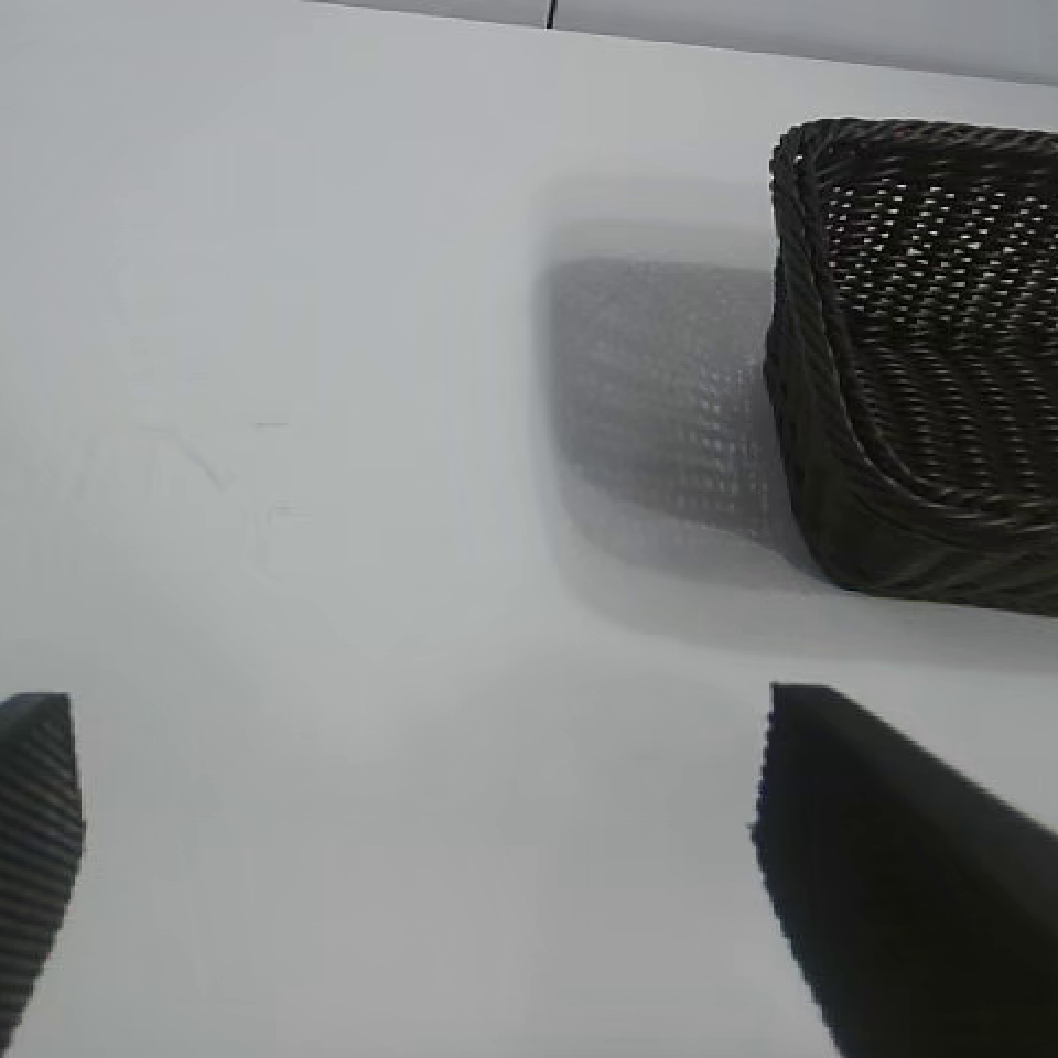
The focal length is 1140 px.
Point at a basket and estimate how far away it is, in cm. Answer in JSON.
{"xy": [942, 364], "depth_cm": 50.6}
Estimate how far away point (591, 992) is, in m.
0.330
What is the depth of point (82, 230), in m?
0.514
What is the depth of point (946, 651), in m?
0.420
